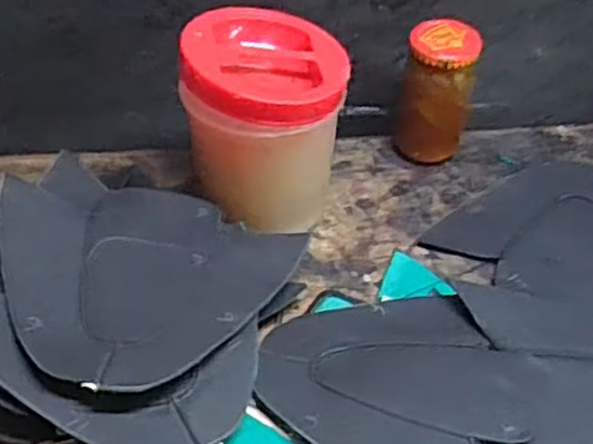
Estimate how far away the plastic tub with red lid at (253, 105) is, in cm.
58.6
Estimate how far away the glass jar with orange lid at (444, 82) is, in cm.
66.4
